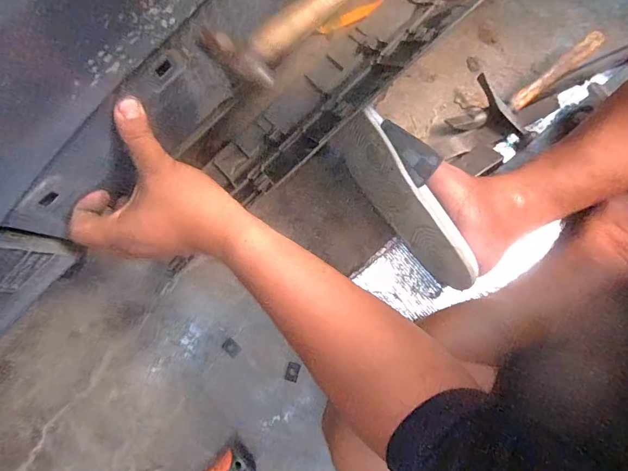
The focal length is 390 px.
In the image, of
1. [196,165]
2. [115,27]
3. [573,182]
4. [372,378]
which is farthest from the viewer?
[196,165]

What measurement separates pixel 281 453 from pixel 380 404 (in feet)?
0.96

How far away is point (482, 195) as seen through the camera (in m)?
0.53

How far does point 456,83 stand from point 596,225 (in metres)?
0.31

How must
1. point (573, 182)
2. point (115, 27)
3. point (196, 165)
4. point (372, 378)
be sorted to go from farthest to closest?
point (196, 165), point (573, 182), point (372, 378), point (115, 27)

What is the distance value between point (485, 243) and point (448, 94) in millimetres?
291

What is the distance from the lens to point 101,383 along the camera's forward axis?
539mm

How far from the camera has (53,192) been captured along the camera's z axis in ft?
1.04

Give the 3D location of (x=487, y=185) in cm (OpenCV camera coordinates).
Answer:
(23.6, -6.8, 53.2)

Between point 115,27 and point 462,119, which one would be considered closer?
point 115,27

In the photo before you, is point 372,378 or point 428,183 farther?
point 428,183

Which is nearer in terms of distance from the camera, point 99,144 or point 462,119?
point 99,144

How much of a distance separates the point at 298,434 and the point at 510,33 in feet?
2.48

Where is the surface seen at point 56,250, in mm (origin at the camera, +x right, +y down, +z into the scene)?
(-227, 14, 345)

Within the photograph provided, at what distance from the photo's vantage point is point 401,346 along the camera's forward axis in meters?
0.32

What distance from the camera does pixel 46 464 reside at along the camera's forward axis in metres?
0.51

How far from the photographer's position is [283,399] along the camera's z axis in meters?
0.54

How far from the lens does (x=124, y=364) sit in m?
0.55

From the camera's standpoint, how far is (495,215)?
1.701ft

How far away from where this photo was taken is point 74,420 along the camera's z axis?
531 millimetres

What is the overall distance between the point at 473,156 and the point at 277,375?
1.451 feet

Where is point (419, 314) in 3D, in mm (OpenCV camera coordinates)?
(147, 110, 544)

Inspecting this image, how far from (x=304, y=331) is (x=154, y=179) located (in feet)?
0.57
